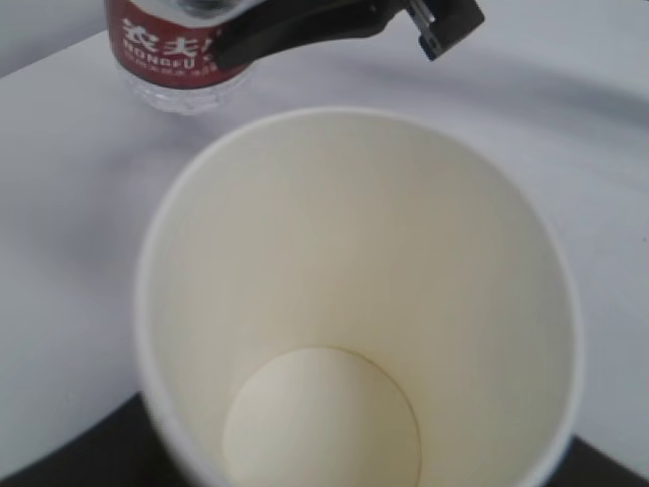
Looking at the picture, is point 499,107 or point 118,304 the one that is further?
point 499,107

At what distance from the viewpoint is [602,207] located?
30.4 cm

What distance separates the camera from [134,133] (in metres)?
0.32

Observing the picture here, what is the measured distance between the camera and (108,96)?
1.151 ft

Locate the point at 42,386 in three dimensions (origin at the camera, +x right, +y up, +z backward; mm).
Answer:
(-113, -57, -204)

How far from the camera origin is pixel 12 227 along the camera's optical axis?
10.26 inches

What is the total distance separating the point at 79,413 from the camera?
0.20m

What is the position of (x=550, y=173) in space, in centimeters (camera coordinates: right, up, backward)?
(14.6, 4.5, -32.4)

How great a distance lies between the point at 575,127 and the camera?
365 millimetres

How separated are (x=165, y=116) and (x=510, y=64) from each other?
0.949 ft

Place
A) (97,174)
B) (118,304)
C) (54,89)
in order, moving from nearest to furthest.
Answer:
(118,304) → (97,174) → (54,89)

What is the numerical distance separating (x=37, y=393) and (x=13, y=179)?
14.2 cm

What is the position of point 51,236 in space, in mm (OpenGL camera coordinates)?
(-140, 3, -258)

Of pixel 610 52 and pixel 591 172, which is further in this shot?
pixel 610 52

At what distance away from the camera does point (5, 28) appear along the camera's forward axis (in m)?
0.37

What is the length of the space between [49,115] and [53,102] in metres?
0.02

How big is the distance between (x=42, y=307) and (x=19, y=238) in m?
0.05

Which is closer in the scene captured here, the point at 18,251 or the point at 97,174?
the point at 18,251

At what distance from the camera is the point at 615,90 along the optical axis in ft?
1.34

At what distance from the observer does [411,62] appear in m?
0.42

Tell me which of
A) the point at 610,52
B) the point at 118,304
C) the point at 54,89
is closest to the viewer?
the point at 118,304

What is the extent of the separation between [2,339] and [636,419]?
0.27 m

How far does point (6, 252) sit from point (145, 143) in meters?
0.10
